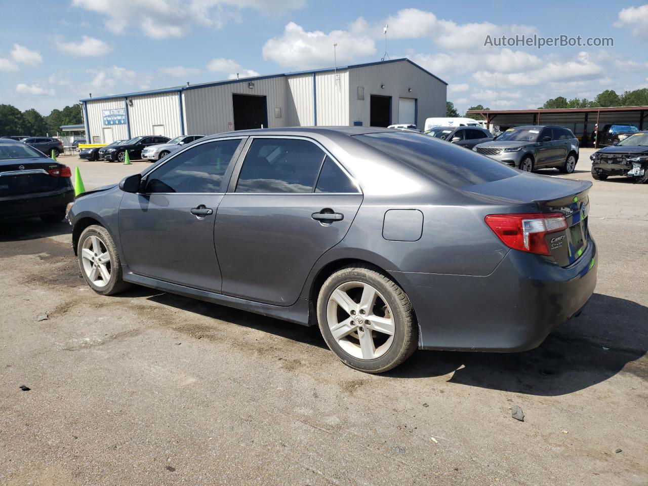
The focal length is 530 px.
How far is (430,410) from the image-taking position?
3.08 metres

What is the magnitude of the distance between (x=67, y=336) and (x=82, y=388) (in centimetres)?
110

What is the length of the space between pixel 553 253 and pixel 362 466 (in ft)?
5.35

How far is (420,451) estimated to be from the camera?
268 cm

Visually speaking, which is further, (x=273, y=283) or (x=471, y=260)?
(x=273, y=283)

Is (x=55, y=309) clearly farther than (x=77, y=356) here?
Yes

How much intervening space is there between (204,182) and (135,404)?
191 centimetres

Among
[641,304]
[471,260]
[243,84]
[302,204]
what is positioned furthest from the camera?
[243,84]

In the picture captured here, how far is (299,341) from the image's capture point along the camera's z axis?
4.18 metres

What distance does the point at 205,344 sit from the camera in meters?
4.12

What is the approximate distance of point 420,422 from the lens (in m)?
2.96

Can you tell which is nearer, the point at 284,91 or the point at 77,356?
the point at 77,356

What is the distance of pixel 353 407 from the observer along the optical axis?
313cm

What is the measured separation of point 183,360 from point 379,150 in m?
2.07

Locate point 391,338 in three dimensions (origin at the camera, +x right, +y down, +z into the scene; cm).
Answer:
(44, 62, 341)

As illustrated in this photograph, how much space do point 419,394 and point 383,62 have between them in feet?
129

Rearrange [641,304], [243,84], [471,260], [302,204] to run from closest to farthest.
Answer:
[471,260] → [302,204] → [641,304] → [243,84]

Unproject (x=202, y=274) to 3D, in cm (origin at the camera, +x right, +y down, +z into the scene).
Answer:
(-100, 26, 434)

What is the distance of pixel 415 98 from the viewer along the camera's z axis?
1737 inches

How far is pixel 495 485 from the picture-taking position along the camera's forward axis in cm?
241

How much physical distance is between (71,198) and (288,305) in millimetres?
6726

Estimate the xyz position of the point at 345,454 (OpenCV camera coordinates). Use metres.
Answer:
(0.11, 1.07, 2.67)

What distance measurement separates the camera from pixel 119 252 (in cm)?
507
